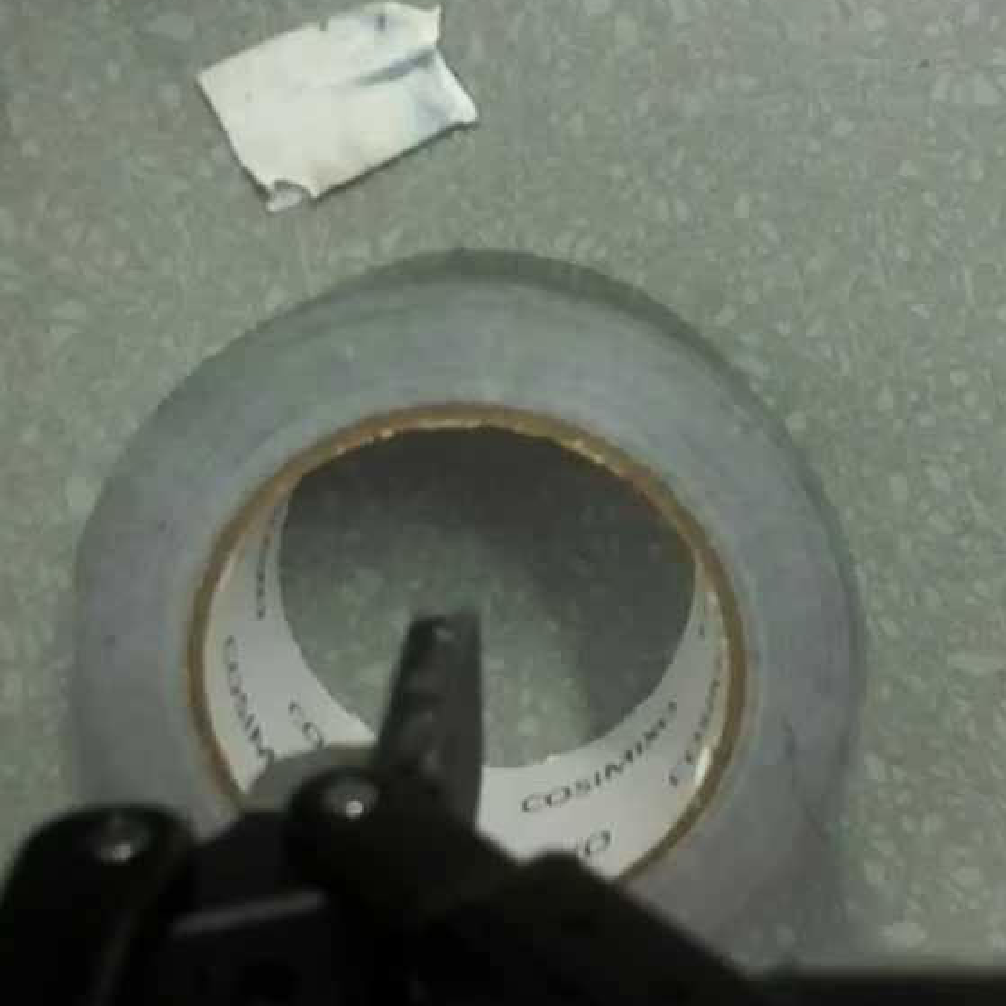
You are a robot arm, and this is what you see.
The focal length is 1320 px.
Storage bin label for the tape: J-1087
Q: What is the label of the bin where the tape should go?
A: J-1087
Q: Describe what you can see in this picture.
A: A grey ring-shaped roll rests on a speckled grey-green surface, with printed lettering on the inside of its core. A small, pale torn piece lies above it, and a dark gripper reaches in from the bottom of the view.
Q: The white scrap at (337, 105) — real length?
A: Around 39 millimeters
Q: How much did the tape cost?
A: I can't tell its price from the photo.
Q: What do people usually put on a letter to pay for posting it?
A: A postage stamp.
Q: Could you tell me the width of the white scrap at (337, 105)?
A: Around 26 millimeters
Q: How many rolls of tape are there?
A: Just one.
